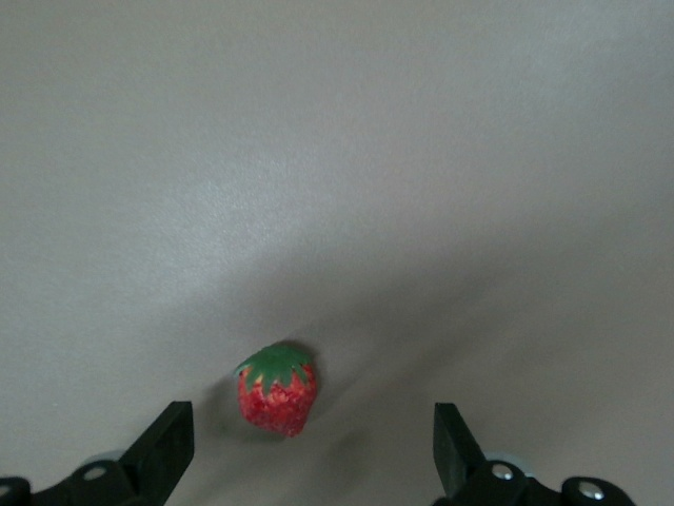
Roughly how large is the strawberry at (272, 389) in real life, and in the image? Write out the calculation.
True size ≈ 3.3 cm
Endpoints: (258, 426), (290, 346)
Size in the image = sqrt((290 - 258)^2 + (426 - 346)^2) = 86 px
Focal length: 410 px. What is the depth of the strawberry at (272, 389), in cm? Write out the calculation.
Distance = focal length * true size / size in the image = 410 * 3.3 / 86 = 15.7 cm
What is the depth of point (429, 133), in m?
0.18
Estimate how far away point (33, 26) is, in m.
0.17
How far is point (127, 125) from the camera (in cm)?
16.9
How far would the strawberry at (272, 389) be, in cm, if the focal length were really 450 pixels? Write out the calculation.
Distance = focal length * true size / size in the image = 450 * 3.3 / 86 = 17.3 cm
